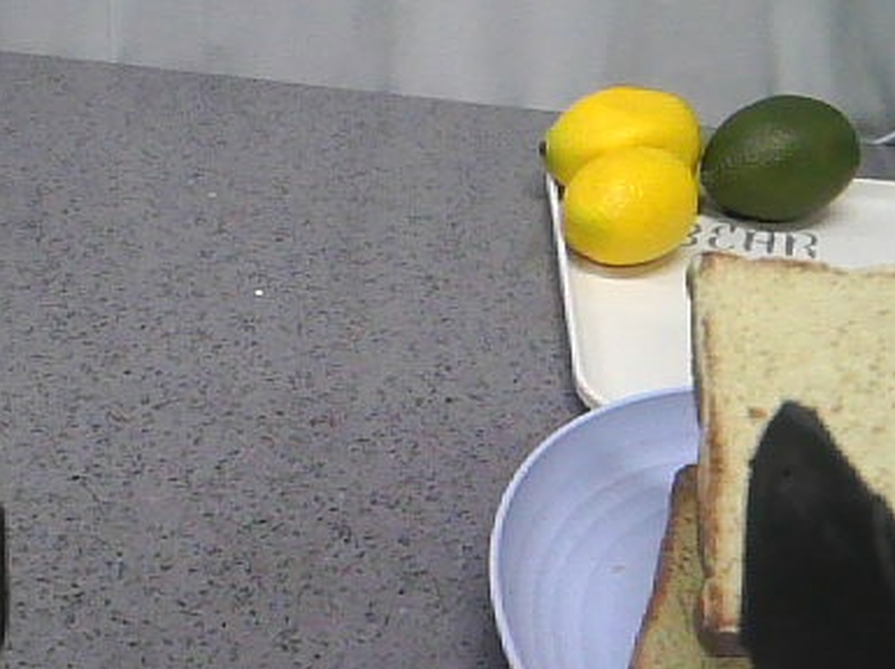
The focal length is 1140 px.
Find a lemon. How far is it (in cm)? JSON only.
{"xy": [631, 200], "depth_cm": 53.8}
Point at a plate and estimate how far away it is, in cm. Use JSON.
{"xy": [580, 519], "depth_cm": 38.5}
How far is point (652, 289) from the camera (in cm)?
54.9
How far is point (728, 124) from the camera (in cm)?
61.4
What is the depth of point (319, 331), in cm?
49.4
